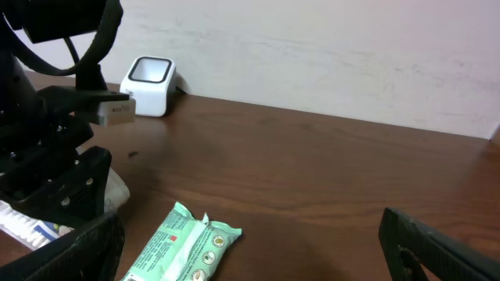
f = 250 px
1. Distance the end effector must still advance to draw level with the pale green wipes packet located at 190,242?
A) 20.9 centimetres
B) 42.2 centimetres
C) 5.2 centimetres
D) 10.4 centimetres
D
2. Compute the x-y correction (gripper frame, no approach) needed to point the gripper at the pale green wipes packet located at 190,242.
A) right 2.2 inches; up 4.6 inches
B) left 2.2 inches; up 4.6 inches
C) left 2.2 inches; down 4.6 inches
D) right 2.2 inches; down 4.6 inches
C
